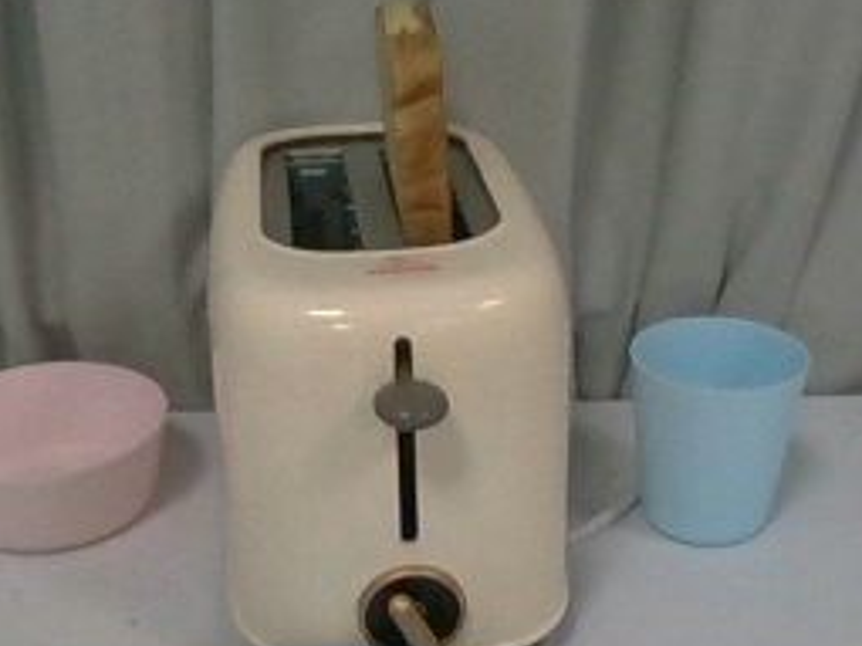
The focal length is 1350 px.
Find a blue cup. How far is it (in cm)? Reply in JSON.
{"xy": [694, 465], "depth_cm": 58.3}
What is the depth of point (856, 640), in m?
0.543
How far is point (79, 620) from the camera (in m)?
0.564
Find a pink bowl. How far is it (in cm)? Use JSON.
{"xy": [25, 424], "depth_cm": 67.5}
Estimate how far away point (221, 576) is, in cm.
59.0
